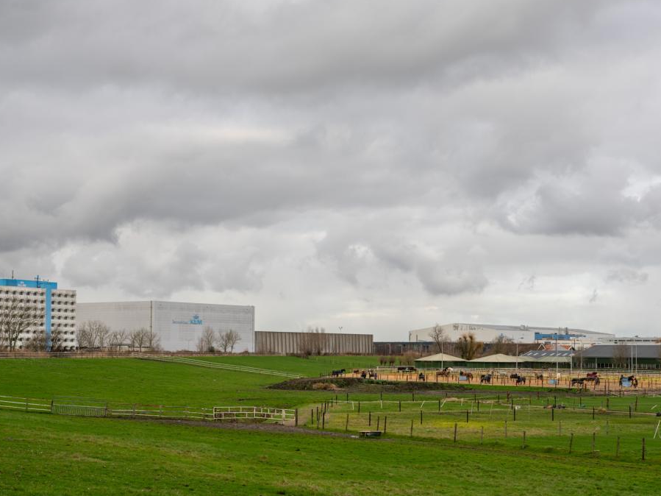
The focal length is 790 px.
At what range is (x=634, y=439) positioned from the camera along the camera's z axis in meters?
51.5

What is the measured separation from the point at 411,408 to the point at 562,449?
31.1 m

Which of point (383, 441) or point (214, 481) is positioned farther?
point (383, 441)

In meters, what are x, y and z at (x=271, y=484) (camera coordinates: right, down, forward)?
(-2.34, 9.46, 31.72)

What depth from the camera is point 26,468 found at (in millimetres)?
30577

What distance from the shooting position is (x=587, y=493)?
109 ft

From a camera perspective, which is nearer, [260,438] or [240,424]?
[260,438]

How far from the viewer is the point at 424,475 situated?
121 feet

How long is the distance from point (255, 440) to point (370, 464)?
458 inches

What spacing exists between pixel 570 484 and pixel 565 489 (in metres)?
1.33

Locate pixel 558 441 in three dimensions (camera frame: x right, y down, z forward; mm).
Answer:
(14786, 12543, 50931)

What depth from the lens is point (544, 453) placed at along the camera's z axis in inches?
1807

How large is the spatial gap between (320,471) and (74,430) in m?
19.0

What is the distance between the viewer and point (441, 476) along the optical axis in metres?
36.6

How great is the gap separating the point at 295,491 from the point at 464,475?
33.4 feet

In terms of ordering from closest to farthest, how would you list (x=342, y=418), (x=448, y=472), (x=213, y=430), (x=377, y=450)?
(x=448, y=472) < (x=377, y=450) < (x=213, y=430) < (x=342, y=418)

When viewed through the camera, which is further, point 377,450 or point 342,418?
point 342,418

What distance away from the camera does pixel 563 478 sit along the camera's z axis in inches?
1435

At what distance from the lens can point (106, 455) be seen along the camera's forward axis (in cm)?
3643

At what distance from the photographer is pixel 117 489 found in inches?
1095

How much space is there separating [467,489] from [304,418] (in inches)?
1413

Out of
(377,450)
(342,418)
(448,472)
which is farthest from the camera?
(342,418)

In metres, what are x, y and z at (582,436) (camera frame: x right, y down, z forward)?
(17.19, 12.88, 53.45)
